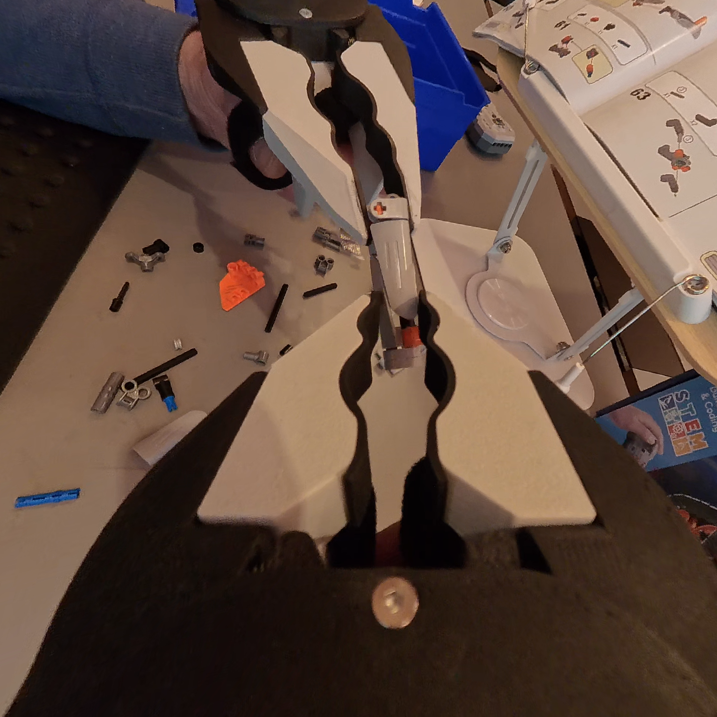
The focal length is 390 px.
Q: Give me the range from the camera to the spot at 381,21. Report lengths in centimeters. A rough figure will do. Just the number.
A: 19
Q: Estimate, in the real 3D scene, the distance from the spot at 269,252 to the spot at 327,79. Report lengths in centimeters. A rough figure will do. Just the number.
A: 16
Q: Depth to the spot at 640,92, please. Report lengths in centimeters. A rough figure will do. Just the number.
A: 22
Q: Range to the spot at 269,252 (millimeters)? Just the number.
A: 335
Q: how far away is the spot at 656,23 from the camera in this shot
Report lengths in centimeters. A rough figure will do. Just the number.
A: 21
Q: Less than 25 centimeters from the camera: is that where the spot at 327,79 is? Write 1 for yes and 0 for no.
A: 1
